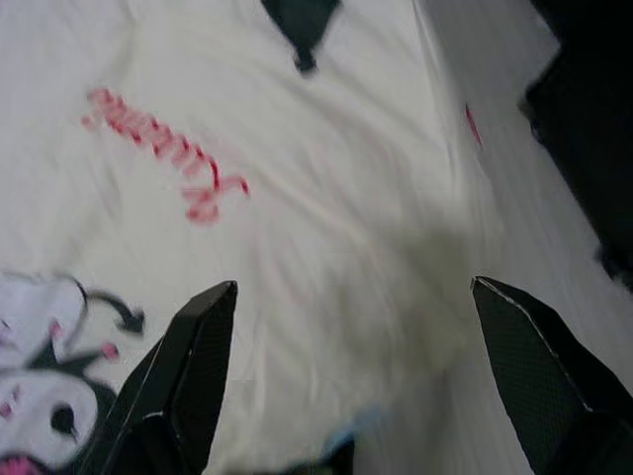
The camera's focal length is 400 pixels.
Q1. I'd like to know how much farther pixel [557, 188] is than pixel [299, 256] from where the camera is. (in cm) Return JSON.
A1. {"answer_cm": 51.6}

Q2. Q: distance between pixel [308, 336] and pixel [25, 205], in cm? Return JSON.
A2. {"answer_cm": 21.1}

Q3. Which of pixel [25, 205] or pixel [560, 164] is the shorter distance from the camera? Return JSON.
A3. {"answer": "pixel [25, 205]"}

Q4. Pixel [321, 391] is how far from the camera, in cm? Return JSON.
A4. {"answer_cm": 27.1}

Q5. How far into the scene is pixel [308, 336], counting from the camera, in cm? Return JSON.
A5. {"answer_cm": 26.5}

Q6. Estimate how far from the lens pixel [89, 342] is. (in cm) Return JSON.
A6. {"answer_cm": 25.8}

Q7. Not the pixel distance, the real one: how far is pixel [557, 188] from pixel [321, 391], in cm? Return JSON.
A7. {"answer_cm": 71.2}

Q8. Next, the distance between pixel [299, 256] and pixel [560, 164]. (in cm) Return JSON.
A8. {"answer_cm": 72.6}

